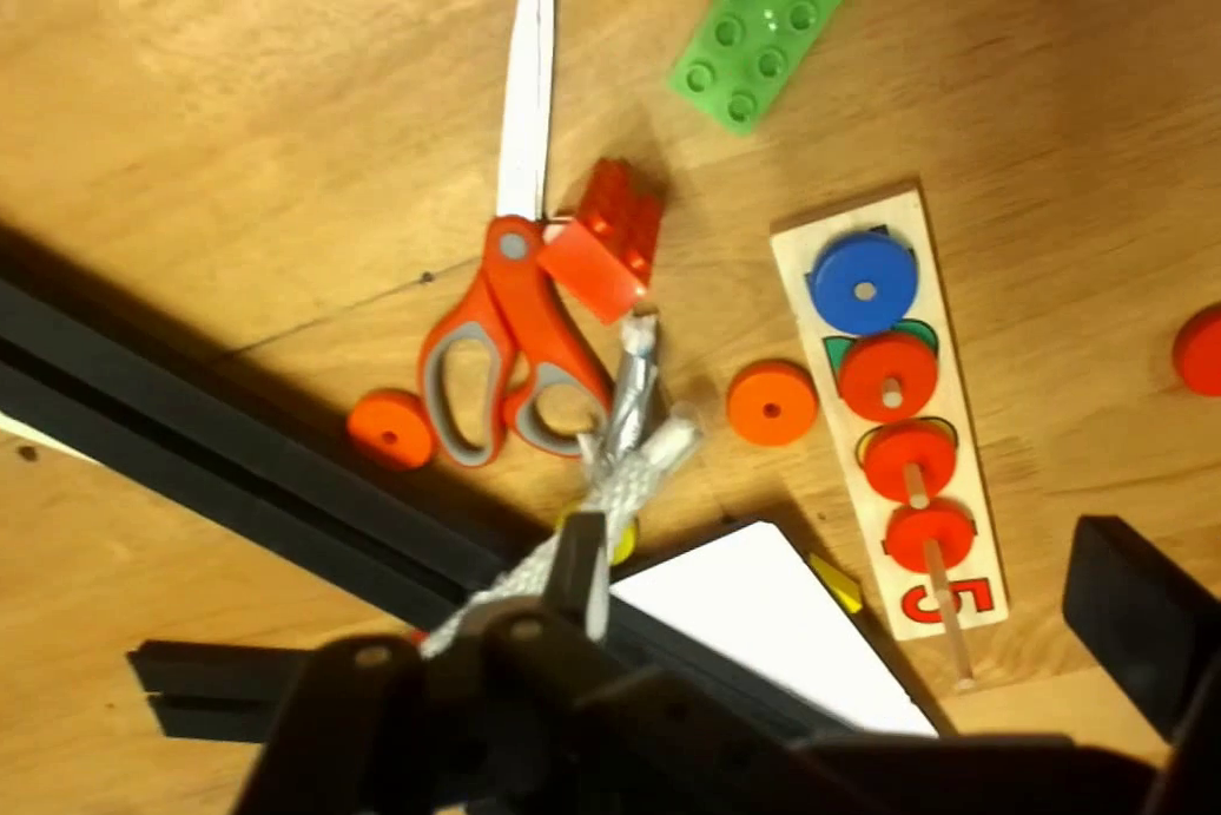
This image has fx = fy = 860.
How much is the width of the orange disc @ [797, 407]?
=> 3.7 cm
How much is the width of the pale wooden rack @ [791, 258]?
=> 5.5 cm
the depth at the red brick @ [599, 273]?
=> 26.6 cm
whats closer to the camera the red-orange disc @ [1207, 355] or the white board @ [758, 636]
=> The red-orange disc
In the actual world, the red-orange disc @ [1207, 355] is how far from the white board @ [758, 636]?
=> 22.0 cm
